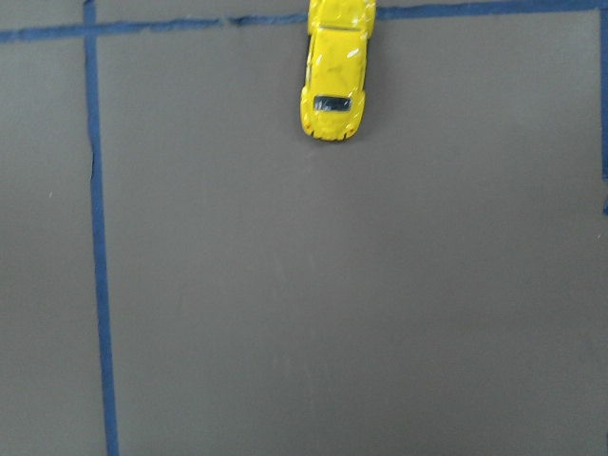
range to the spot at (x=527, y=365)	35 centimeters
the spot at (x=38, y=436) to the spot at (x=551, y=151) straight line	48 centimeters
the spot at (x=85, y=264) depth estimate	36 centimeters
